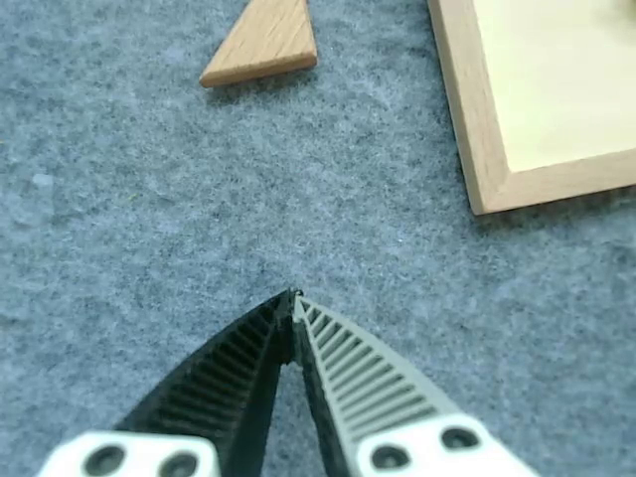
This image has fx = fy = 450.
(1) Need the camera-distance difference: the plain wooden triangle near [262, 44] minus the spot at [375, 438].
Solution: The plain wooden triangle near [262, 44] sits 5.3 centimetres further back.
(2) How far does the camera sit from the spot at [141, 207]?
Solution: Approximately 13.3 centimetres.
(3) Let me know the depth of the square wooden tray near [478, 128].
Solution: Around 12.6 centimetres.
(4) Given the grey table near [149, 220] and the spot at [186, 370], return the one closer to the camera.
Solution: It's the spot at [186, 370].
(5) Please report the distance between the lens and the spot at [250, 194].
Solution: Somewhere near 13.3 centimetres.
